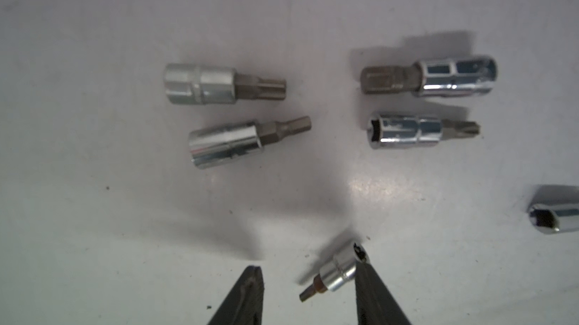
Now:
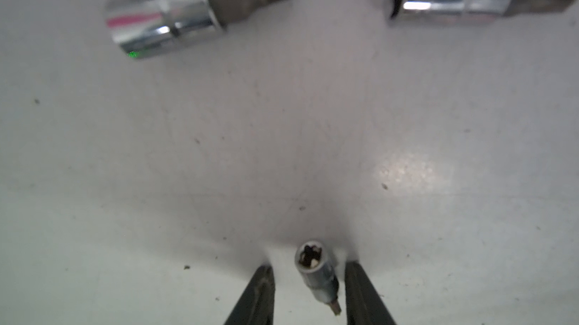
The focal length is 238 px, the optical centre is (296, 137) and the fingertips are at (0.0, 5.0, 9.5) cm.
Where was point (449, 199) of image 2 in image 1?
[414, 244]
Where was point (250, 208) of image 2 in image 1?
[266, 258]
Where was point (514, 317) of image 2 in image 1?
out of view
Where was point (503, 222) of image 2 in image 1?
[452, 258]
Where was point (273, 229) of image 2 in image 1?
[283, 272]
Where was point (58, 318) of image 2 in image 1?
out of view
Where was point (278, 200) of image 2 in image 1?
[289, 251]
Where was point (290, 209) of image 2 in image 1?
[297, 257]
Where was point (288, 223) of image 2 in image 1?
[295, 267]
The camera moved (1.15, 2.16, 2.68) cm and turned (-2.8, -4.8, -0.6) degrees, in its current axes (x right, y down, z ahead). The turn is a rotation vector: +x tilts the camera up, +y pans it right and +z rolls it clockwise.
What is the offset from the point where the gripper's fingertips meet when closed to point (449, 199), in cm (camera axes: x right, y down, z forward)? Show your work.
Same point in image 1: (414, 244)
Lens distortion: small, but non-square pixels can throw off triangulation
Depth ≈ 7.6 cm
Right of the camera = (x - centre x) * depth / focal length = (449 - 296) * 7.6 / 238 = 4.9 cm
Down from the camera = (y - centre y) * depth / focal length = (199 - 137) * 7.6 / 238 = 2.0 cm
Offset = (right, down, depth) - fingertips = (4.9, 2.0, 7.6) - (0.0, 5.0, 9.5) = (4.9, -3.0, -1.9) cm
If I closed now, would that point be between the fingertips? no
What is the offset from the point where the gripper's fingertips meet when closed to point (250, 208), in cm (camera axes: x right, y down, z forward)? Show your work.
Same point in image 1: (266, 258)
Lens distortion: small
Without the rotation = (266, 258) rotated by (2.8, 4.8, 0.6) degrees = (285, 243)
Disparity in x = 285 - 250 = 35 px
Pixels from centre = 285 - 296 = -11 px
Depth = (focal length * move right - pixels from centre * move ahead) / disparity = (238 * 1.15 - (-11) * 2.68) / 35 = (273.7 - (-29.48)) / 35 = 303.18 / 35 = 8.7 cm
Right of the camera = (x - centre x) * depth / focal length = (250 - 296) * 8.7 / 238 = -1.7 cm
Down from the camera = (y - centre y) * depth / focal length = (208 - 137) * 8.7 / 238 = 2.6 cm
Offset = (right, down, depth) - fingertips = (-1.7, 2.6, 8.7) - (0.0, 5.0, 9.5) = (-1.7, -2.4, -0.8) cm
If I closed now, would that point be between the fingertips? no
